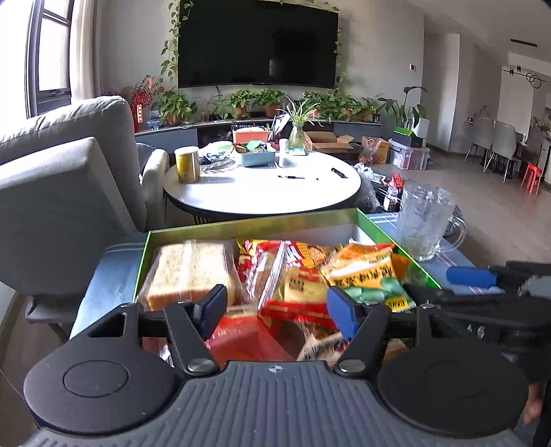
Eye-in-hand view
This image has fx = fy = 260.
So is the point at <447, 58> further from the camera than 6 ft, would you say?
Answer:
Yes
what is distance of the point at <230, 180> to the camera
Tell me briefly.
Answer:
The scene depth at the point at <230, 180> is 2.8 ft.
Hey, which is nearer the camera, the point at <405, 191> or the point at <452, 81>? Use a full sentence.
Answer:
Between the point at <452, 81> and the point at <405, 191>, the nearer to the camera turns out to be the point at <405, 191>.
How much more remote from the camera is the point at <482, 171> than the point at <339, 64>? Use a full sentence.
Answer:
Compared with the point at <339, 64>, the point at <482, 171> is farther from the lens by 2.5 ft.
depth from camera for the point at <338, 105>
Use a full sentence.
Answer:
In camera coordinates, the point at <338, 105> has a depth of 7.6 ft.
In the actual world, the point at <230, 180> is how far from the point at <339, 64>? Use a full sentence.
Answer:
Between the point at <230, 180> and the point at <339, 64>, the distance is 7.4 ft.
